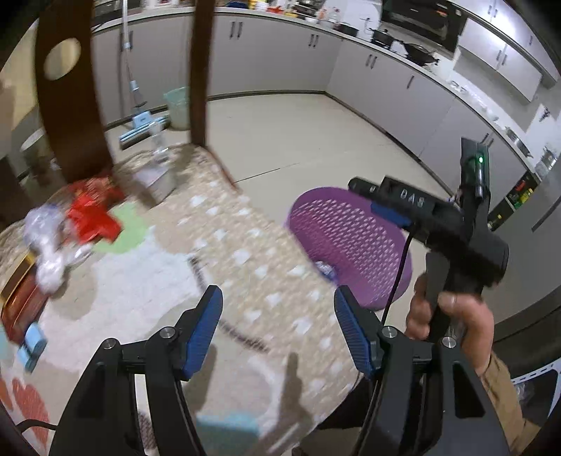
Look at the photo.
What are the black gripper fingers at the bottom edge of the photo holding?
Nothing
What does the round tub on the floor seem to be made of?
It seems to be made of plastic.
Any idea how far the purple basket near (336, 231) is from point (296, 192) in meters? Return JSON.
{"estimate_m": 0.56}
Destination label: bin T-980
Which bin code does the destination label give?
The destination label gives bin T-980.
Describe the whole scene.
This is a kitchen with light cabinets along the walls and a table with a floral-patterned covering on the left. A purple tub sits on the pale floor, and several items, including a red one, lie on the table. On the right, a person's hand holds a black device.
